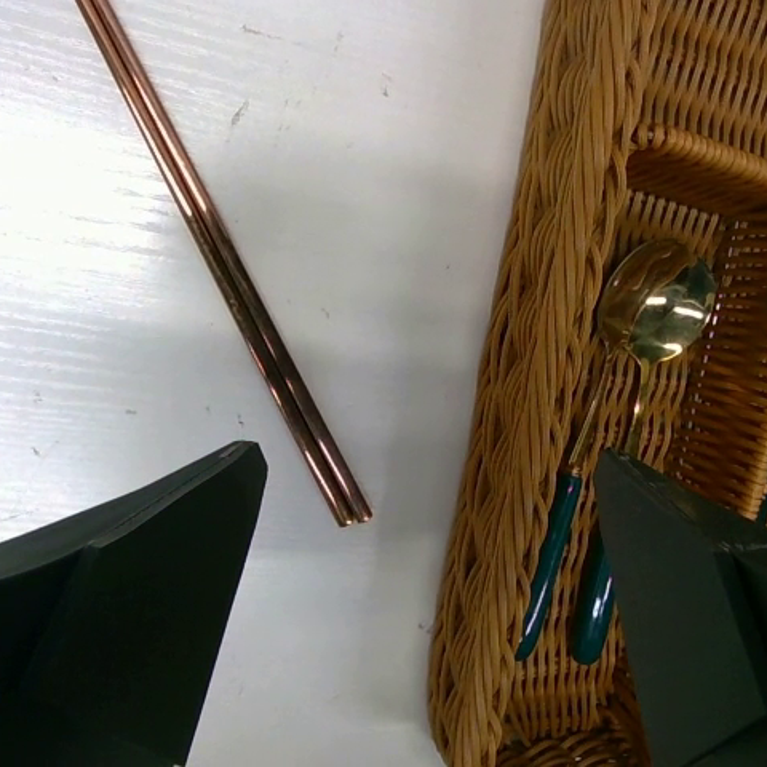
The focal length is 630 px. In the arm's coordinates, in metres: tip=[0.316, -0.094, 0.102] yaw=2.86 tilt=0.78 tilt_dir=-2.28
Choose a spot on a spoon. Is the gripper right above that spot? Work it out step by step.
Spoon: pixel (638, 318)
Going straight down, the gripper lands at: (341, 390)
Gap right in the picture: about 0.108 m
Gap up in the picture: about 0.026 m
Picture right, in the arm's axes = (cos(yaw), sin(yaw)) = (cos(2.86), sin(2.86)) = (-0.961, 0.278)
Picture up, in the arm's axes = (-sin(yaw), cos(yaw)) = (-0.278, -0.961)
Move = gap right * picture right + gap up * picture up = 0.108 * (-0.961, 0.278) + 0.026 * (-0.278, -0.961) = (-0.111, 0.005) m
Target = tip + move = (0.316, -0.094) + (-0.111, 0.005) = (0.205, -0.089) m
Length of the move = sqrt((-0.111)^2 + 0.005^2) = 0.111 m
Lined up (within 0.02 m)? 0.111 >= 0.02, so no
